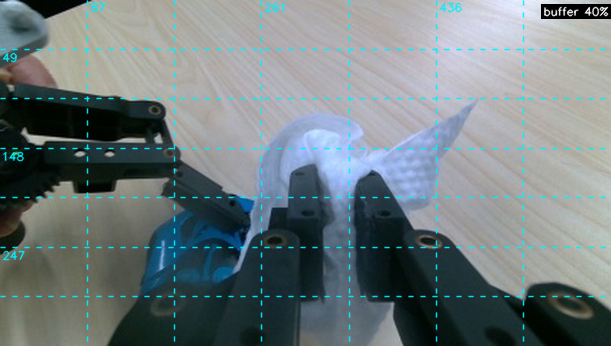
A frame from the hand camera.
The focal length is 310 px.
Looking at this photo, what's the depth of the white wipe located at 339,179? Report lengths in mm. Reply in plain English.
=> The white wipe located at 339,179 sits about 83 millimeters away.
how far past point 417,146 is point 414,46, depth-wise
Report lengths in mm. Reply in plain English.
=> About 172 millimeters.
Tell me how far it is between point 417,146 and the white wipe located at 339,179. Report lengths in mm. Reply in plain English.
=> Roughly 25 millimeters in a straight line.
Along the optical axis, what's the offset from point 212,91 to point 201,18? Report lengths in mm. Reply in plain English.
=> That's about 69 millimeters.
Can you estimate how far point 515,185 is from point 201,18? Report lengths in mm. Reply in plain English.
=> My estimate is 322 millimeters.
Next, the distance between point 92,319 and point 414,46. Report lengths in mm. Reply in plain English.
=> About 290 millimeters apart.
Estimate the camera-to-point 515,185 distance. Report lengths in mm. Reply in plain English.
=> About 180 millimeters.
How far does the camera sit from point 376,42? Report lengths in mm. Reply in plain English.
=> 269 millimeters, roughly.
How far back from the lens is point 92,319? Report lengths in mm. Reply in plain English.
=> About 165 millimeters.
